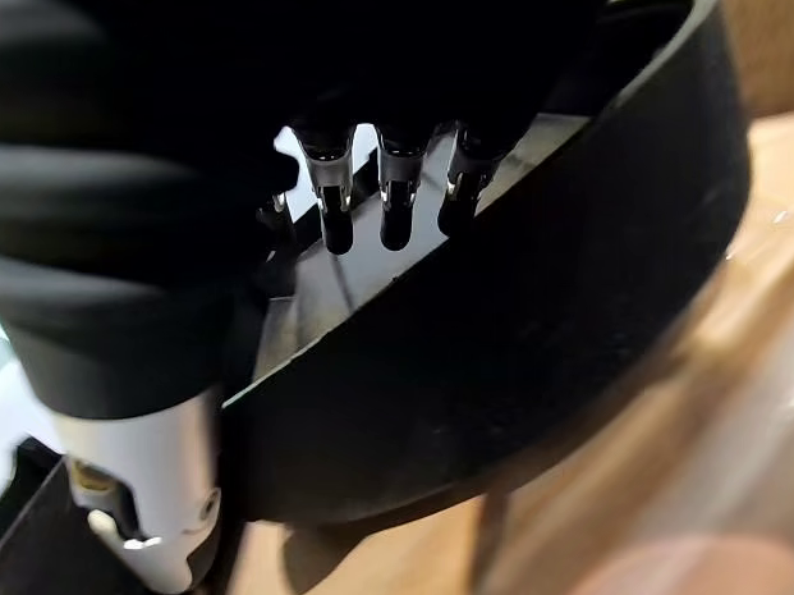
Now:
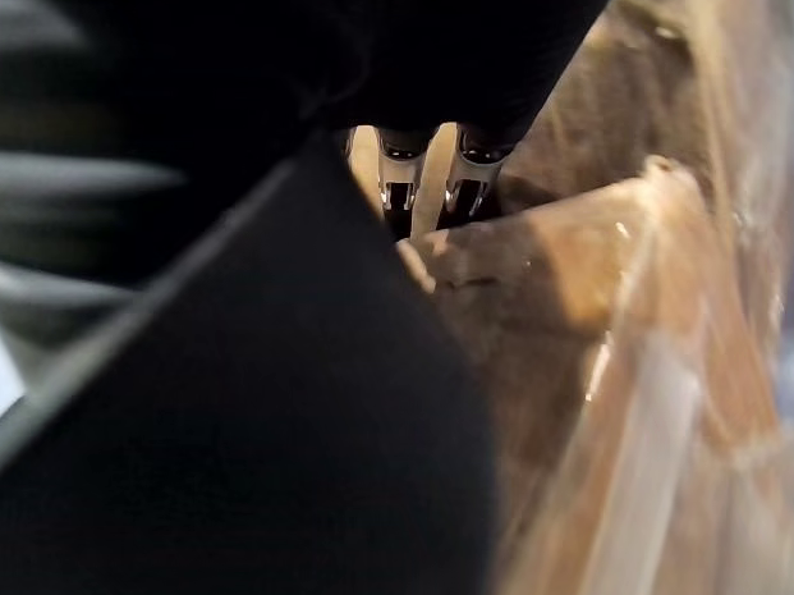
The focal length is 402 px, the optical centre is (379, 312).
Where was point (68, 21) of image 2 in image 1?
on the gripper
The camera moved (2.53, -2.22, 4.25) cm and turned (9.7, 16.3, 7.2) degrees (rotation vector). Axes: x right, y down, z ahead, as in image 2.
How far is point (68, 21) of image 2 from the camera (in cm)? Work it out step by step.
Match in image 1: it moves with the camera, so can't triangulate
Depth ≈ 3.7 cm
